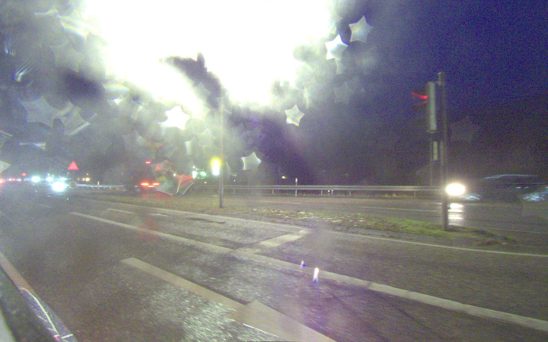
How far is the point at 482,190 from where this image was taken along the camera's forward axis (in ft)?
46.3

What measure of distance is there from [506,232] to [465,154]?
1928 cm

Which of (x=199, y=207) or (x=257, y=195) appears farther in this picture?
(x=257, y=195)

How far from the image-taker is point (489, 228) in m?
6.91

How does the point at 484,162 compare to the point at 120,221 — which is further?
the point at 484,162

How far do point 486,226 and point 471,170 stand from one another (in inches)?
716

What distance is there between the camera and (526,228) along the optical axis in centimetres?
698

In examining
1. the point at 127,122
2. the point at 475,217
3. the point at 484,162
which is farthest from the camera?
the point at 484,162

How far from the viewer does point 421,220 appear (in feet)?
25.2

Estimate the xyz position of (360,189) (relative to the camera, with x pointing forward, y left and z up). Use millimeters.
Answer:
(19094, -6098, -1298)

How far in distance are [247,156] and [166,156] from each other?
15065 mm

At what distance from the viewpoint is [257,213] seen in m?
10.1

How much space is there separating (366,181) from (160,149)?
72.6 feet

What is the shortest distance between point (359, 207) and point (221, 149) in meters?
6.32

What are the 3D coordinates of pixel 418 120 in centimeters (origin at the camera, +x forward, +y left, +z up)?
(690, -361, 116)

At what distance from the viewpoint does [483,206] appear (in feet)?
37.7

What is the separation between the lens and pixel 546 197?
45.0 ft

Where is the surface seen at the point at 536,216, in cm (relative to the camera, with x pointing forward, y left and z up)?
(885, -828, -140)

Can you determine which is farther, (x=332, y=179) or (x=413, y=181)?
(x=332, y=179)

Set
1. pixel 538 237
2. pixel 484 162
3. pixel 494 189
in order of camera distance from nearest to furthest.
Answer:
pixel 538 237 < pixel 494 189 < pixel 484 162

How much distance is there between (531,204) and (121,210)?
687 inches

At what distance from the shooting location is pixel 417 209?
10.9m

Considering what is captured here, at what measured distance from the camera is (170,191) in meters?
30.5
